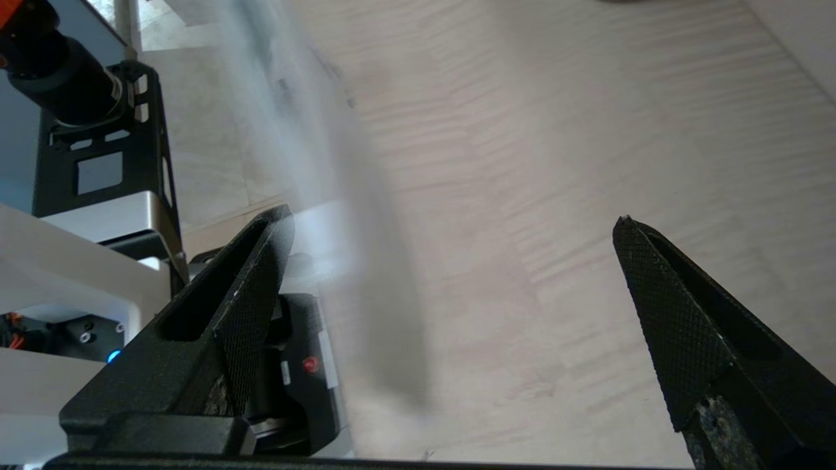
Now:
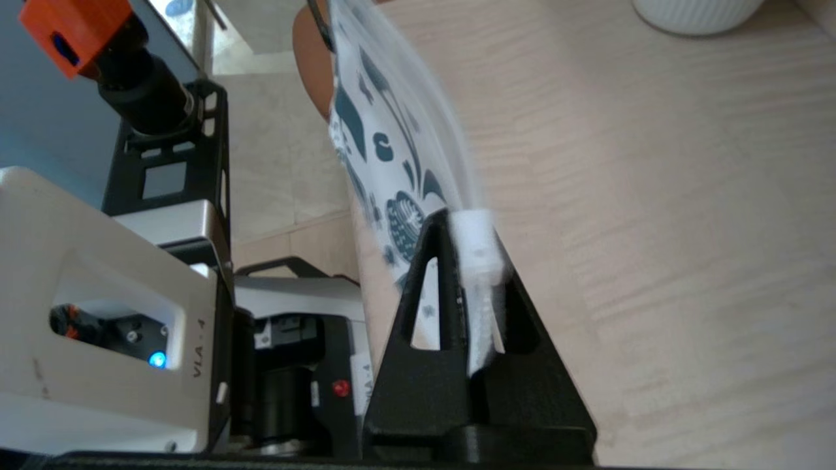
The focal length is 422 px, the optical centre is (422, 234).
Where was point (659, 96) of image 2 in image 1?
[586, 63]
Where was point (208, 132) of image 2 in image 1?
[142, 118]
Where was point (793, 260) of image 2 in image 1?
[704, 213]
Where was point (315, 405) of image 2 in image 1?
[286, 383]
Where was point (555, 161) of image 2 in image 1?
[491, 133]
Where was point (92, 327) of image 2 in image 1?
[39, 332]
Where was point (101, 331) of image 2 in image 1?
[50, 335]
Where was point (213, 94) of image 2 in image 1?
[143, 76]
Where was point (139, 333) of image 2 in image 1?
[93, 334]
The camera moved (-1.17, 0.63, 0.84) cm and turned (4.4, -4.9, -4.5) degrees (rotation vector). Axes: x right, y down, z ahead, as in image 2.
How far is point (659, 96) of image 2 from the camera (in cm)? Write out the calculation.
Match in image 1: (586, 63)
Lens distortion: small
With the camera's turn undone = (586, 63) rotated by (-4.4, 4.9, 4.5) degrees = (636, 109)
Shift in x = 636 - 659 = -23 px
Pixels from centre = 636 - 422 = 214 px
Depth = (focal length * move right - pixels from centre * move ahead) / shift = (422 * (-1.17) - 214 * 0.84) / (-23) = (-493.74 - 179.76) / (-23) = -673.5 / (-23) = 29.3 cm
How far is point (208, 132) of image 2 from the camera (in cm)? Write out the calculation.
Match in image 1: (142, 118)
Lens distortion: small
With the camera's turn undone = (142, 118) rotated by (-4.4, 4.9, 4.5) degrees = (204, 138)
Shift in y = 138 - 132 = 6 px, too small to triangulate
Depth ~ 58.5 cm
